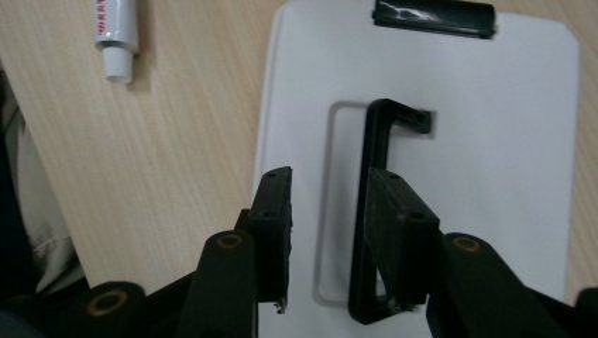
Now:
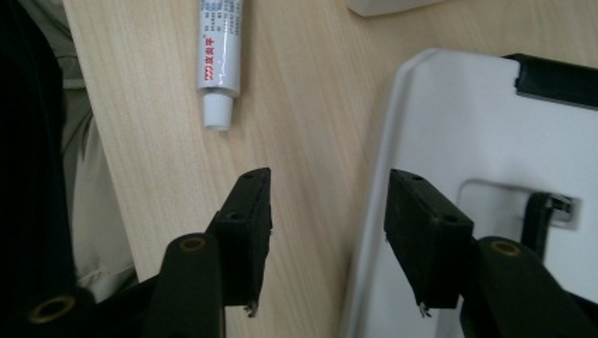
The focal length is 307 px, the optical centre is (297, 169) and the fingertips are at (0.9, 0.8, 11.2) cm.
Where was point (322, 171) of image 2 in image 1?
[222, 113]
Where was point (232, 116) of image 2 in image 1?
[133, 69]
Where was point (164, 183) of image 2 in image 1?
[82, 138]
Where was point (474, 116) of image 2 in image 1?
[339, 47]
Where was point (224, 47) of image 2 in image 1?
[117, 5]
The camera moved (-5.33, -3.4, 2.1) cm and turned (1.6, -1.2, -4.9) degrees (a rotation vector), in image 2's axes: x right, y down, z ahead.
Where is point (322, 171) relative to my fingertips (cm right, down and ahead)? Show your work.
In image 1: (222, 113)
Lens distortion: small
Corrected for the turn = (222, 113) rotated by (-1.6, 1.2, 4.9) degrees = (234, 116)
Disparity in x = 234 - 322 = -88 px
Pixels from centre = 234 - 297 = -63 px
Depth = (focal length * move right - pixels from centre * move ahead) / disparity = (307 * (-5.33) - (-63) * 2.1) / (-88) = (-1636.31 - (-132.3)) / (-88) = -1504.01 / (-88) = 17.1 cm
Right of the camera = (x - centre x) * depth / focal length = (322 - 297) * 17.1 / 307 = 1.4 cm
Down from the camera = (y - centre y) * depth / focal length = (171 - 169) * 17.1 / 307 = 0.1 cm
Offset = (right, down, depth) - fingertips = (1.4, 0.1, 17.1) - (0.9, 0.8, 11.2) = (0.5, -0.7, 5.9) cm
Between the fingers? no
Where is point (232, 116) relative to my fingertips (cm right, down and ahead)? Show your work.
In image 1: (133, 69)
Lens distortion: small
Corrected for the turn = (133, 69) rotated by (-1.6, 1.2, 4.9) degrees = (151, 66)
Disparity in x = 151 - 232 = -81 px
Pixels from centre = 151 - 297 = -146 px
Depth = (focal length * move right - pixels from centre * move ahead) / disparity = (307 * (-5.33) - (-146) * 2.1) / (-81) = (-1636.31 - (-306.6)) / (-81) = -1329.71 / (-81) = 16.4 cm
Right of the camera = (x - centre x) * depth / focal length = (232 - 297) * 16.4 / 307 = -3.5 cm
Down from the camera = (y - centre y) * depth / focal length = (116 - 169) * 16.4 / 307 = -2.8 cm
Offset = (right, down, depth) - fingertips = (-3.5, -2.8, 16.4) - (0.9, 0.8, 11.2) = (-4.4, -3.6, 5.2) cm
Between the fingers? no
